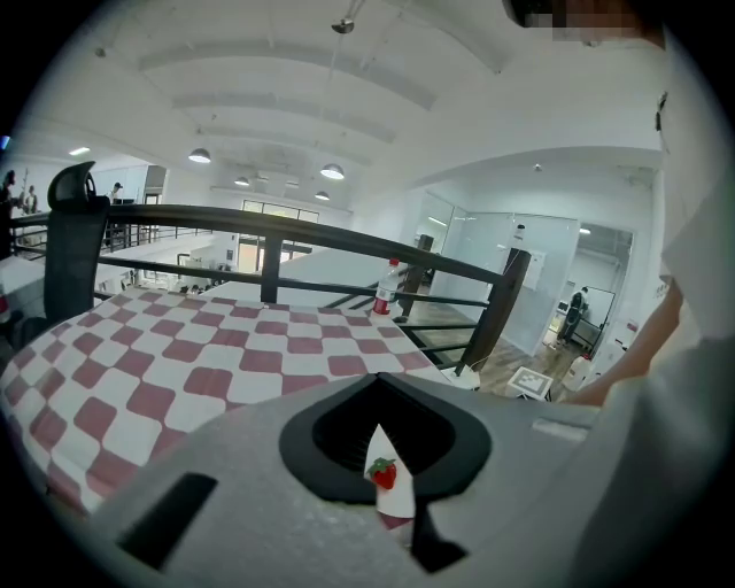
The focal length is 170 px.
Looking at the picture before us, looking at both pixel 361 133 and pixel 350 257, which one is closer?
pixel 350 257

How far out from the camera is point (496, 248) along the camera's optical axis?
3.20m

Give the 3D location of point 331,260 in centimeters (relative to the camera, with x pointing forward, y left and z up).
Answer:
(204.5, 51.0, 40.0)

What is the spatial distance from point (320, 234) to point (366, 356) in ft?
1.47

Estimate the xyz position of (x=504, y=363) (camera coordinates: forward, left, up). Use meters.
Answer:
(2.024, -1.860, -1.001)

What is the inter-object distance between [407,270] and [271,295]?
219.7 cm

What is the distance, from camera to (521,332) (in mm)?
2622

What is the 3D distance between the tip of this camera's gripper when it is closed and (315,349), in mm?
333

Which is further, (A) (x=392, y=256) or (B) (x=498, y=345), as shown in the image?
(B) (x=498, y=345)

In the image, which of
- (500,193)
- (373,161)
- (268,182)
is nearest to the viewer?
(500,193)

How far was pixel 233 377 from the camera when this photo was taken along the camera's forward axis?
24.9cm

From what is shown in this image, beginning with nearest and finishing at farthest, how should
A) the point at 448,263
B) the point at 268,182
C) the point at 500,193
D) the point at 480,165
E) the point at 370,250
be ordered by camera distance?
the point at 370,250
the point at 448,263
the point at 480,165
the point at 500,193
the point at 268,182

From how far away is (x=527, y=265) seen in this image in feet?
4.05

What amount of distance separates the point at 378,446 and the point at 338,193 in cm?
689.0

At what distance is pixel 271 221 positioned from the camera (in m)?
0.52

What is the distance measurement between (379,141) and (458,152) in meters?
2.62

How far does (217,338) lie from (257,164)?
22.566ft

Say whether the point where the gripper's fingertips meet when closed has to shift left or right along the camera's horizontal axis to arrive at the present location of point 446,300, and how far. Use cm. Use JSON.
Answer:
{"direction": "right", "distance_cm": 42.9}

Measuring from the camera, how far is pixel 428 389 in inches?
3.26

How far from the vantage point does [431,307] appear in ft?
12.99

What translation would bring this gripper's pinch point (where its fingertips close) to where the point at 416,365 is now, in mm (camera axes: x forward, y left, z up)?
(320, -104, -138)

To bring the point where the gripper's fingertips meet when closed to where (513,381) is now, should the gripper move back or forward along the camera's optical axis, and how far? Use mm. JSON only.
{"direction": "forward", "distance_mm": 112}

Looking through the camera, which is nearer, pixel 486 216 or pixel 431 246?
pixel 431 246

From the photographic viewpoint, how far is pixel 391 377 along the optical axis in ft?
0.33

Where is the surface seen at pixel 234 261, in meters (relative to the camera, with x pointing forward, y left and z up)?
(5.400, 5.146, 1.187)

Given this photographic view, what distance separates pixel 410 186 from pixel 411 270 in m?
1.66

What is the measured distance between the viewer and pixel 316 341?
0.43 metres
